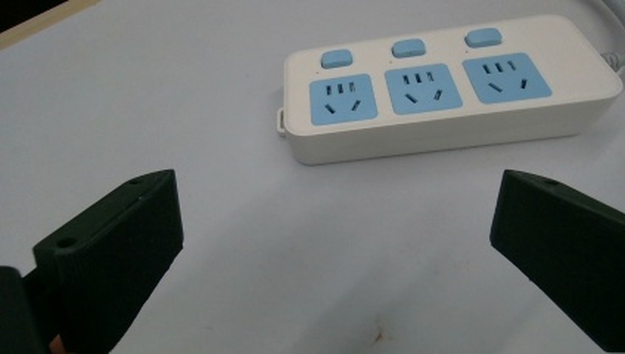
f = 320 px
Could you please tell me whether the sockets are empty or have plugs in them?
Empty

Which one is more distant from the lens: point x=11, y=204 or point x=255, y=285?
Point x=11, y=204 is further away.

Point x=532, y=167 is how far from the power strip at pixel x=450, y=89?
I get 6.0 cm.

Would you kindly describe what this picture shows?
A white power strip with three blue socket panels and three blue switches lies on a pale tabletop, with two dark gripper fingers in the foreground.

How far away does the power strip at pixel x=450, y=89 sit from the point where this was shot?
Roughly 16.6 cm from the viewpoint.

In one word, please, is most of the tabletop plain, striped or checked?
Plain

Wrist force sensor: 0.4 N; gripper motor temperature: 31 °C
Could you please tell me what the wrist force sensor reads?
0.4 N

